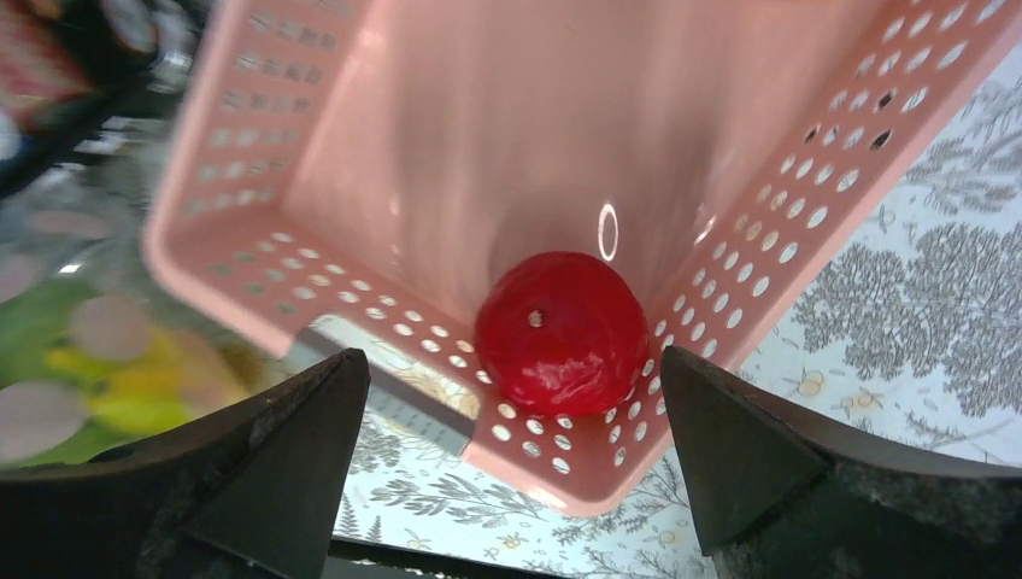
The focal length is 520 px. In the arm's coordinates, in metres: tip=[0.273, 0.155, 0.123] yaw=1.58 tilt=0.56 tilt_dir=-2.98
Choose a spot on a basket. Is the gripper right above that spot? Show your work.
Basket: pixel (423, 139)
Spot straight below the gripper: (528, 297)
Gap right in the picture ≈ -0.055 m
Gap up in the picture ≈ 0.058 m
Picture right, in the arm's axes = (cos(yaw), sin(yaw)) = (cos(1.58), sin(1.58)) = (-0.009, 1.000)
Picture up, in the arm's axes = (-sin(yaw), cos(yaw)) = (-1.000, -0.009)
Move = gap right × picture right + gap up × picture up = -0.055 × (-0.009, 1.000) + 0.058 × (-1.000, -0.009) = (-0.058, -0.056) m
Goal = tip + move = (0.273, 0.155) + (-0.058, -0.056) = (0.215, 0.099) m
Length of the move = √((-0.058)² + (-0.056)²) = 0.081 m
Lined up (within 0.02 m)? 0.081 ≥ 0.02, so no
